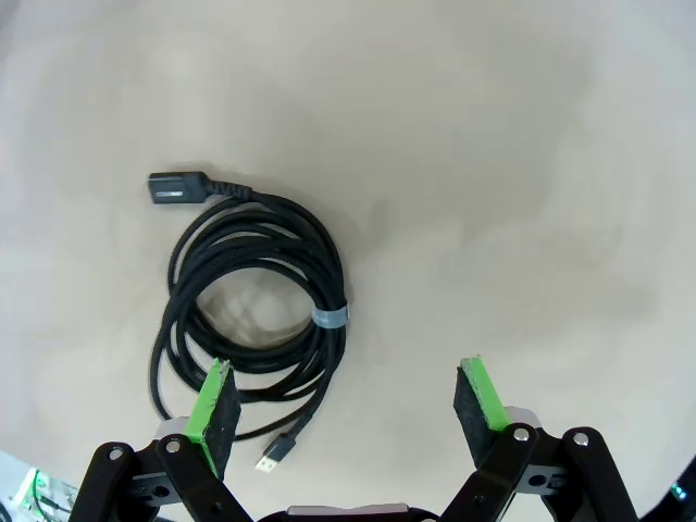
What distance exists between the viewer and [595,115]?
19.7 centimetres

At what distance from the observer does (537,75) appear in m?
0.189

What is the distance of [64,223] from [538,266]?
0.976ft

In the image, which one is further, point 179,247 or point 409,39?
point 179,247

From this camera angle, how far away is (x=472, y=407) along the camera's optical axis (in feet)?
0.380

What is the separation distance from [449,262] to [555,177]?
0.084 meters

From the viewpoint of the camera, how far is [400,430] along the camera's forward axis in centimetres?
26.2

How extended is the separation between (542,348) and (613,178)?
12.5 centimetres

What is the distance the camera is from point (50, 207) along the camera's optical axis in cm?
19.6

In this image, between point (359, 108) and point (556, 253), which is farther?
point (556, 253)

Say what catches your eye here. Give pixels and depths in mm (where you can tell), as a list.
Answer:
- USB plug (277,450): 249 mm
- small grey tie (328,318)

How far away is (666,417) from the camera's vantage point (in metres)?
0.297

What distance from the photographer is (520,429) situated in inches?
3.77

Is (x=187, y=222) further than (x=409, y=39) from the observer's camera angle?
Yes

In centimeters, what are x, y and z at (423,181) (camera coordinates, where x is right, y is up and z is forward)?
(4.1, 4.7, 20.6)

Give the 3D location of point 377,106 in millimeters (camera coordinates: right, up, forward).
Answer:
(16, 84, 192)

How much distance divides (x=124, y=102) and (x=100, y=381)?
19.0 centimetres

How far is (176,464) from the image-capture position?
84 millimetres
